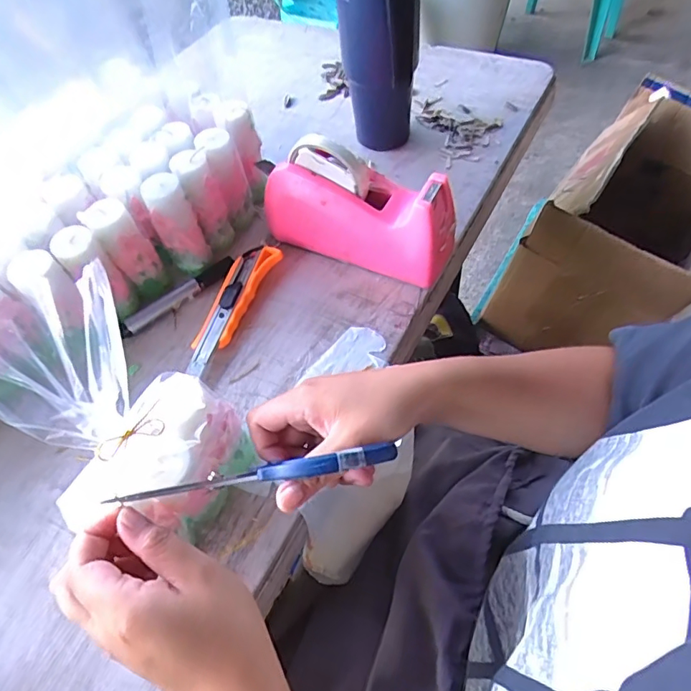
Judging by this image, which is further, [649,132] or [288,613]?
[649,132]

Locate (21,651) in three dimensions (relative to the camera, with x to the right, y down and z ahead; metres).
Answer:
(-0.230, 0.216, 0.351)

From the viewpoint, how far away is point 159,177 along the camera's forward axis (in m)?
0.463

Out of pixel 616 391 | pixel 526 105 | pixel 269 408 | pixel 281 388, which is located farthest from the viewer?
pixel 526 105

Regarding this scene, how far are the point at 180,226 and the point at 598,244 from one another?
1.749 ft

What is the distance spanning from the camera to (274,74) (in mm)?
765

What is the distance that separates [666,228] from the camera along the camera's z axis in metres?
1.054

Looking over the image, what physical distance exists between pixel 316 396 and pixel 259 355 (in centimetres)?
17.2

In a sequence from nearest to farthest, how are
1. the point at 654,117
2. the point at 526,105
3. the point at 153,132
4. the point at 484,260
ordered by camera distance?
the point at 153,132 < the point at 526,105 < the point at 654,117 < the point at 484,260

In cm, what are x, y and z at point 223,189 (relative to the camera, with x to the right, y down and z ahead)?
(-12.8, -16.3, 51.7)

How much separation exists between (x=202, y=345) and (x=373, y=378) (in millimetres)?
211

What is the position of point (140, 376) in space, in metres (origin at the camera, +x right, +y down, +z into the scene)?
(-0.199, 0.030, 0.479)

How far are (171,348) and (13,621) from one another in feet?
0.812

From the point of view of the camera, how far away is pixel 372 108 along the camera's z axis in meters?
0.586

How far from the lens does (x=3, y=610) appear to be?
367mm

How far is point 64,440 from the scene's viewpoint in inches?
10.81

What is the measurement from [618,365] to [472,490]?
0.784 feet

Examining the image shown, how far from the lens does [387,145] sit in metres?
0.638

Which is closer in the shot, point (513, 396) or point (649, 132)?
point (513, 396)

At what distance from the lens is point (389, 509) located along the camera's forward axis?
524 mm

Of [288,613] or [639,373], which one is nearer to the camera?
[639,373]

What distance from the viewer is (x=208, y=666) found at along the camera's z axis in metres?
0.240

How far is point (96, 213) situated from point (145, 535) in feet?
1.026
